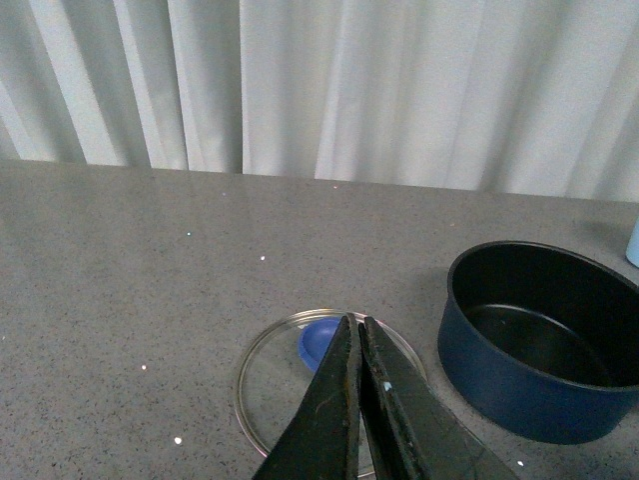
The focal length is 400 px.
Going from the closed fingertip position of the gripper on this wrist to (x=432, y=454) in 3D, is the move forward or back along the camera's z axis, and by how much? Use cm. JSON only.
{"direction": "back", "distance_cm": 4.3}

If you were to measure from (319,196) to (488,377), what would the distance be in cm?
41.4

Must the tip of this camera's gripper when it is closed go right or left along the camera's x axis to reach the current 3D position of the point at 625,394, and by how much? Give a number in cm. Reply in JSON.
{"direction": "right", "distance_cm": 19.4}

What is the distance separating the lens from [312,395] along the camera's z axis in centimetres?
7.1

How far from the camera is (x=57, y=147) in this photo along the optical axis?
75.5 centimetres

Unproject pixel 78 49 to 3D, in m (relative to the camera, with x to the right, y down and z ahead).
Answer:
(-0.373, -0.304, 0.612)

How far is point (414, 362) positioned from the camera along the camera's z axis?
368 millimetres

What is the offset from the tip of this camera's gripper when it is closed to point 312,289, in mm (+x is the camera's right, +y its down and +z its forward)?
(-17, 29, 360)

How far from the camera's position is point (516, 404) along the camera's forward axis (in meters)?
0.299

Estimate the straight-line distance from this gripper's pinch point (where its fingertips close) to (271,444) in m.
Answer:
0.248

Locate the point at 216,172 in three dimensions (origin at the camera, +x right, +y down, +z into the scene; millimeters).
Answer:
(-188, -134, 728)

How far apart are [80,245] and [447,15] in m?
0.583

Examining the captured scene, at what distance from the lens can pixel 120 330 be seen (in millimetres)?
406

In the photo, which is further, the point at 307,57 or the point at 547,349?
the point at 307,57

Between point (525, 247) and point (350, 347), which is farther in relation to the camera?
point (525, 247)

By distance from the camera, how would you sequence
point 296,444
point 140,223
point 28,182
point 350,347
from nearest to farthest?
point 296,444 → point 350,347 → point 140,223 → point 28,182

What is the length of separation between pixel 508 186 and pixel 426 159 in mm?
152

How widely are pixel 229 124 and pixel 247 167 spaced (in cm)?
7.8

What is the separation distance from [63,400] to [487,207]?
0.599 meters

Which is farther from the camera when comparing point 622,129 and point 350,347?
point 622,129

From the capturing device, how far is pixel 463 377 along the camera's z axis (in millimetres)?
334

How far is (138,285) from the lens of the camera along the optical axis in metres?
0.465

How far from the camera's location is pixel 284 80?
61.3 centimetres

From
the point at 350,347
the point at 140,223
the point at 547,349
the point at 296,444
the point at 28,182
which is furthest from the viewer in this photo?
the point at 28,182

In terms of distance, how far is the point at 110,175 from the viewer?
2.356ft

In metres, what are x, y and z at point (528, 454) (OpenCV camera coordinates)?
(0.162, 0.161, 0.305)

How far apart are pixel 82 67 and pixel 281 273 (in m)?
0.478
